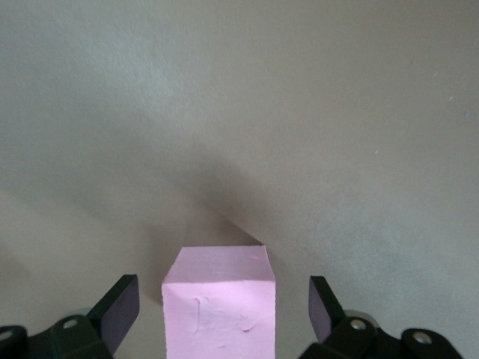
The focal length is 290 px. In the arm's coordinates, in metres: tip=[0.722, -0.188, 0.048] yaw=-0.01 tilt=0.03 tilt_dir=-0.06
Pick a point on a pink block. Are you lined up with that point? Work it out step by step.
Pink block: pixel (218, 289)
Where the gripper would land: (223, 292)
Gap right in the picture ~ -0.002 m
Gap up in the picture ~ 0.005 m
Picture right, in the arm's axes = (cos(yaw), sin(yaw)) = (cos(-0.01), sin(-0.01)) = (1.000, -0.010)
Picture up, in the arm's axes = (-sin(yaw), cos(yaw)) = (0.010, 1.000)
Move = gap right * picture right + gap up * picture up = -0.002 * (1.000, -0.010) + 0.005 * (0.010, 1.000) = (-0.002, 0.005) m
Goal = tip + move = (0.722, -0.188) + (-0.002, 0.005) = (0.720, -0.183) m
Length of the move = sqrt((-0.002)**2 + 0.005**2) = 0.005 m
Lined up (within 0.02 m)? 0.005 < 0.02, so yes
